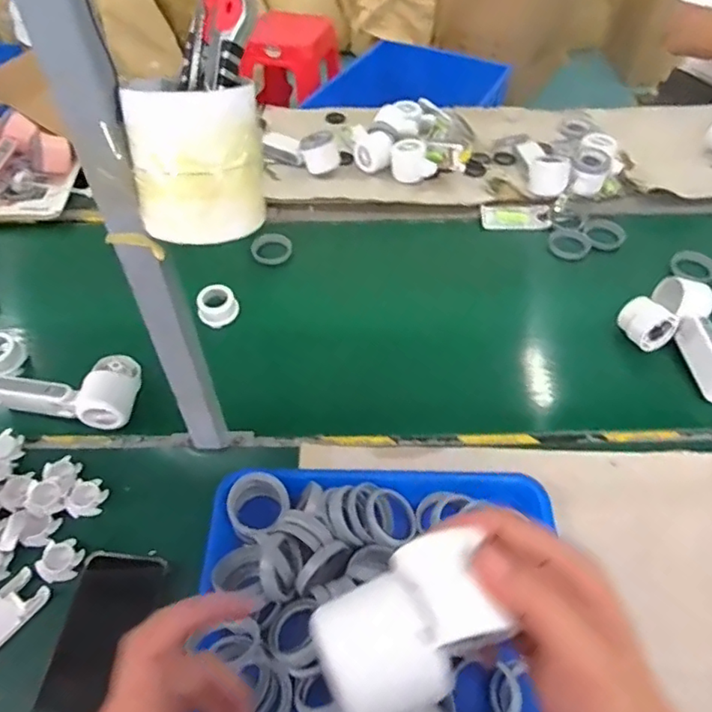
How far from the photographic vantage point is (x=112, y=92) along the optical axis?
0.332m

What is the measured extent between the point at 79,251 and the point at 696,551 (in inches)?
40.57

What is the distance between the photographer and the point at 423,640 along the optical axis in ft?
0.816

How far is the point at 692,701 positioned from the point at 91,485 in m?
0.621

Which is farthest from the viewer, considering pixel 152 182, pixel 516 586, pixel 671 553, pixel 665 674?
pixel 671 553

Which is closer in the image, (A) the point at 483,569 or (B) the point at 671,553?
(A) the point at 483,569

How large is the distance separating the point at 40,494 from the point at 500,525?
1.671 feet

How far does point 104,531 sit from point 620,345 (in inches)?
27.83

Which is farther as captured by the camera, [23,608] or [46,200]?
[46,200]

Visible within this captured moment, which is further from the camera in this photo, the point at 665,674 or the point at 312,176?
the point at 312,176

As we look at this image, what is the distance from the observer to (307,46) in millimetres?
2420

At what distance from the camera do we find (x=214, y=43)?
0.361 metres

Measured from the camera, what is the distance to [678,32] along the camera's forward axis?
1.600m

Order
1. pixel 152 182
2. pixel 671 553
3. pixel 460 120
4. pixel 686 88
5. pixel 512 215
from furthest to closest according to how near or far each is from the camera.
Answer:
pixel 686 88 → pixel 460 120 → pixel 512 215 → pixel 671 553 → pixel 152 182

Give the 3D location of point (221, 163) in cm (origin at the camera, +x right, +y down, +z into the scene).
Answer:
(-8.3, -11.8, 34.9)

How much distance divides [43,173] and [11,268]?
0.611 ft

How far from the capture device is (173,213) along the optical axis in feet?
1.195

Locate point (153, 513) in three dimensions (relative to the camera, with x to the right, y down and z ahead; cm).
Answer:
(-21.9, 17.0, 61.0)

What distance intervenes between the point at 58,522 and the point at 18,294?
0.641 meters

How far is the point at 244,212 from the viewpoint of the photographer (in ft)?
1.209

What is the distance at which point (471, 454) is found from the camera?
637mm

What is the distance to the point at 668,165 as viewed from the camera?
1.049 meters

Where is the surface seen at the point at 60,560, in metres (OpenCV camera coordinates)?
(-0.299, 0.206, 0.570)
